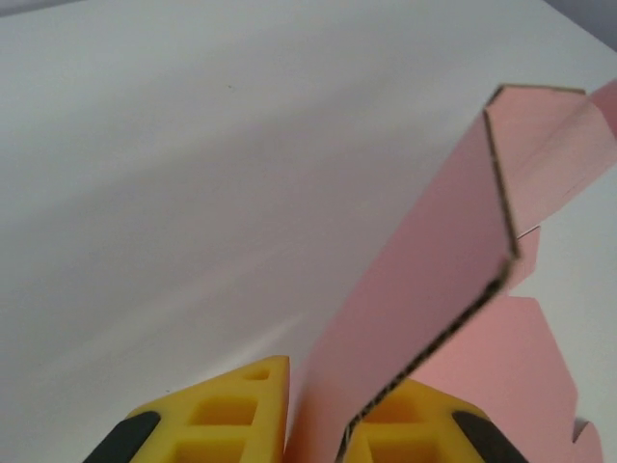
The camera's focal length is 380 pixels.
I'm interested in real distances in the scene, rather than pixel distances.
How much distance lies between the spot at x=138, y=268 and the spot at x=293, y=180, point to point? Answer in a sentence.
Taking depth into account, the spot at x=138, y=268 and the spot at x=293, y=180 are 14.0 cm apart.
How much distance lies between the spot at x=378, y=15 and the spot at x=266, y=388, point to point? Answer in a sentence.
Taking depth into account, the spot at x=378, y=15 and the spot at x=266, y=388 are 51.1 cm apart.
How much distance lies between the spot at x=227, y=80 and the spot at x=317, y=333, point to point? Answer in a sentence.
Taking depth into account, the spot at x=227, y=80 and the spot at x=317, y=333 are 25.4 cm apart.
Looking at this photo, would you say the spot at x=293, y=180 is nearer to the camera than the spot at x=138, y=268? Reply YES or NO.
NO
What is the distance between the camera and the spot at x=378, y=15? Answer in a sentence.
From where the picture was taken, the spot at x=378, y=15 is about 47.2 cm away.
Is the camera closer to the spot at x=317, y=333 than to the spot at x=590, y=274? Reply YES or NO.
YES
